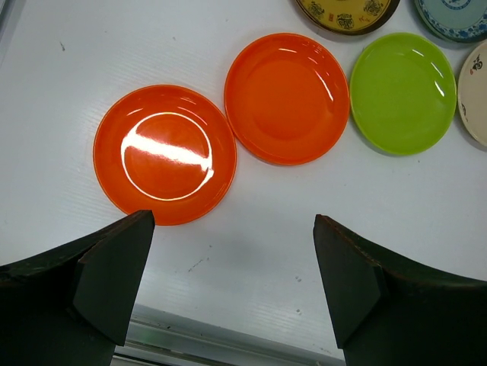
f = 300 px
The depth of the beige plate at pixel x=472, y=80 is 40.1 cm.
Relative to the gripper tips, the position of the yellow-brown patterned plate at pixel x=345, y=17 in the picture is higher.
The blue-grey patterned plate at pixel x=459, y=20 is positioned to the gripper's right.
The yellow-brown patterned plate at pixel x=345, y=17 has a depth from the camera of 36.4 cm.
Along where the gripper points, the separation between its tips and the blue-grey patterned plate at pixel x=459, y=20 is 33.9 cm.
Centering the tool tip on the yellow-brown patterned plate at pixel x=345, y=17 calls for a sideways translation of 12.9 cm right.
